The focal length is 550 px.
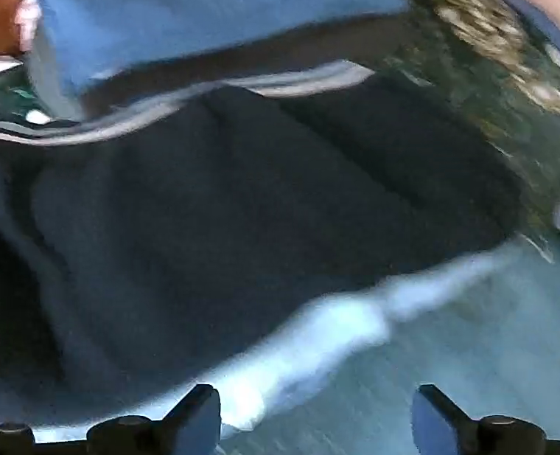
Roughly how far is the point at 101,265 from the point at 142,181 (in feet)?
0.188

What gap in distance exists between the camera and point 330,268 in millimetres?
288

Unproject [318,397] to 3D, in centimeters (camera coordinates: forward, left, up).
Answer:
(42.2, -3.0, -13.4)

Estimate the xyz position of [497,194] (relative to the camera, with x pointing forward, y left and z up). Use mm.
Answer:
(394, -163, 26)

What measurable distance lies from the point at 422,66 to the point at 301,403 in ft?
1.643

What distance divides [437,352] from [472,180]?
170mm

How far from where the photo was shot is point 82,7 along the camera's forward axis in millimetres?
389

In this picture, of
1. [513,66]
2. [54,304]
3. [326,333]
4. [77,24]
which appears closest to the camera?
[54,304]

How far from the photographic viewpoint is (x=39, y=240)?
0.855 feet

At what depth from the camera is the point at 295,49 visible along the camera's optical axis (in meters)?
0.522

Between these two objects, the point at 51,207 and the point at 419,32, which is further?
the point at 419,32

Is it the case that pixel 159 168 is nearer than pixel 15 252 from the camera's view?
No

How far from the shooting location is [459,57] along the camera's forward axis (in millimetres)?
758

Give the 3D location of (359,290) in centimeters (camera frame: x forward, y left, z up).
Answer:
(29.0, -4.2, -3.4)

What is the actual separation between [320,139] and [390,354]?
0.213 meters

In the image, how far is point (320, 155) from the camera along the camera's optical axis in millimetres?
340

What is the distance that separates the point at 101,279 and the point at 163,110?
0.447ft

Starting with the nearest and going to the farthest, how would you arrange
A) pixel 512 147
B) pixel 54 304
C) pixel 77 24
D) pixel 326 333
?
pixel 54 304, pixel 326 333, pixel 77 24, pixel 512 147

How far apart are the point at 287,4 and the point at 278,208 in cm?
28.2

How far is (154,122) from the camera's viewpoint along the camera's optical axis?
1.088ft

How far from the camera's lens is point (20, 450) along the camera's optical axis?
0.269 ft

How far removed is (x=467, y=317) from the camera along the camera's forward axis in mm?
506

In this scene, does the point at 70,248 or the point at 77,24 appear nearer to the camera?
the point at 70,248
